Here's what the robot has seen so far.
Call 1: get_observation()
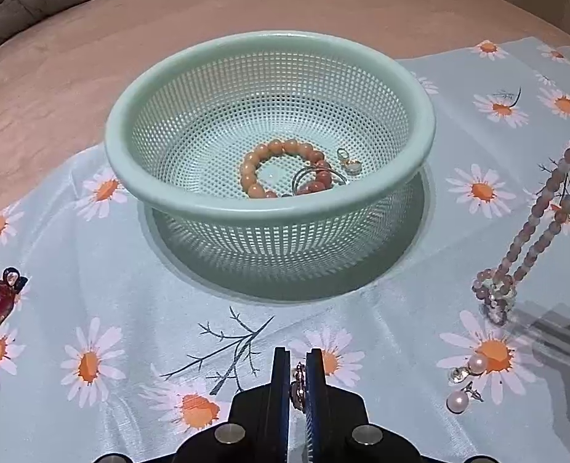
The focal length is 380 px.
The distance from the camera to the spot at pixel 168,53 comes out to 0.458 m.
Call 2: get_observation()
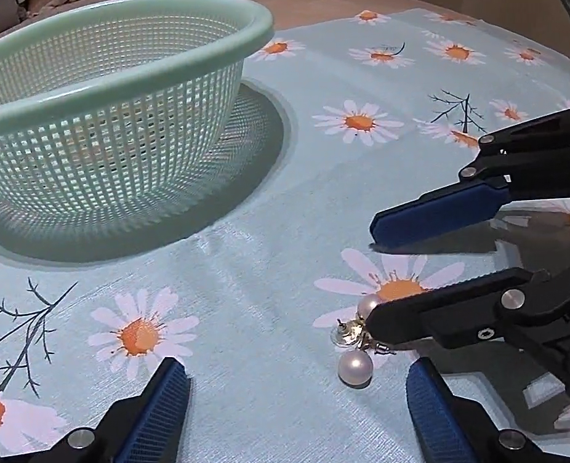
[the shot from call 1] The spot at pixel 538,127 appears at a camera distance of 0.309 m.
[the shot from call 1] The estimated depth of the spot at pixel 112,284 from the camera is 0.228 m.
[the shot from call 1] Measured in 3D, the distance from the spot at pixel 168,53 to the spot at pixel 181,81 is 0.231 m.
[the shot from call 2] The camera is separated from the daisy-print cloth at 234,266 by 0.152 m.
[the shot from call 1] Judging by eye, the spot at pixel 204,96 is 0.301 m from the camera.
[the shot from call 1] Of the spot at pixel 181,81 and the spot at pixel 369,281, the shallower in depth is the spot at pixel 369,281.
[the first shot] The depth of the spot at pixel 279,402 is 0.090 m.
